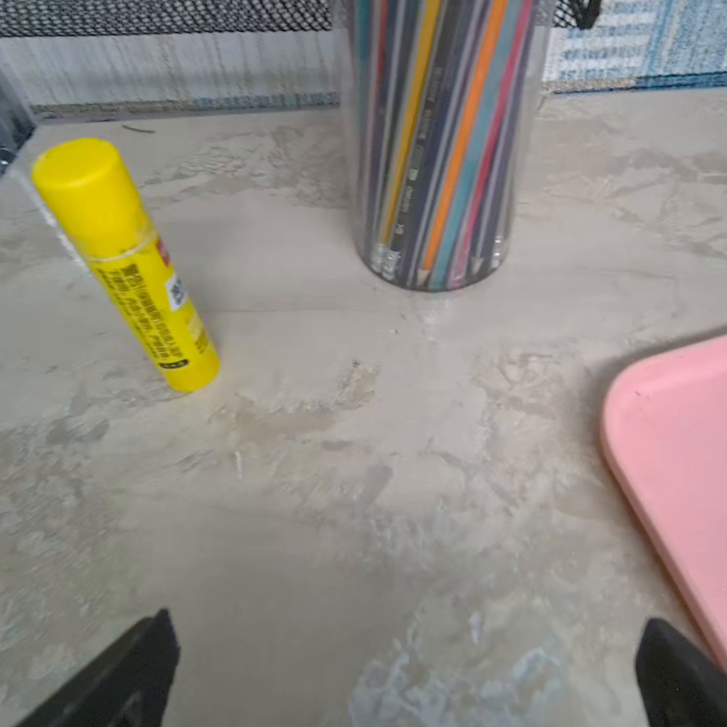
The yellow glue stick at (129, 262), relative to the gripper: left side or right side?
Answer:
Left.
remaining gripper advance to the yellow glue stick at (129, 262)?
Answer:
Roughly 3.7in.
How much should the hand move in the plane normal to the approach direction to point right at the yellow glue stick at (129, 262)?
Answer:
Left by 3.5in, up by 1.9in.
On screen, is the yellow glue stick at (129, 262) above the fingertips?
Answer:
Yes.
